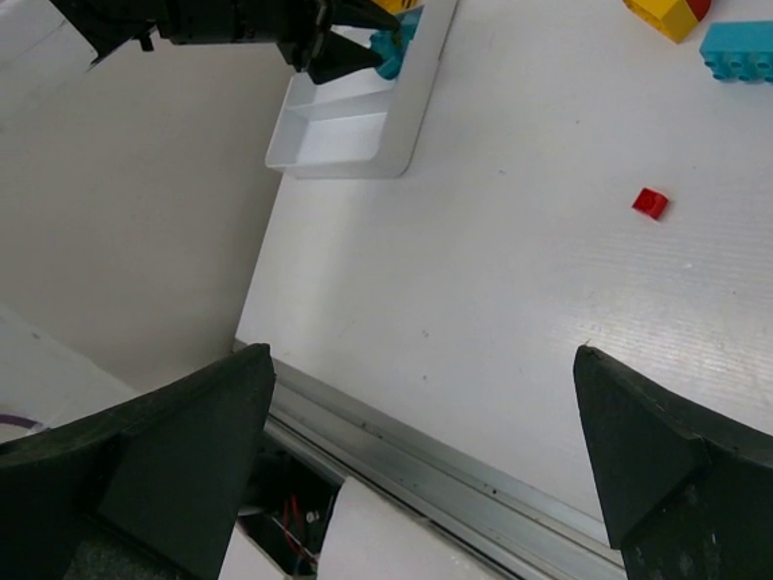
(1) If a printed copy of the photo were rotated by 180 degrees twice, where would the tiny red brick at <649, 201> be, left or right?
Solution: Right.
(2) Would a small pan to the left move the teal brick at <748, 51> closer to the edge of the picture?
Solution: Yes.
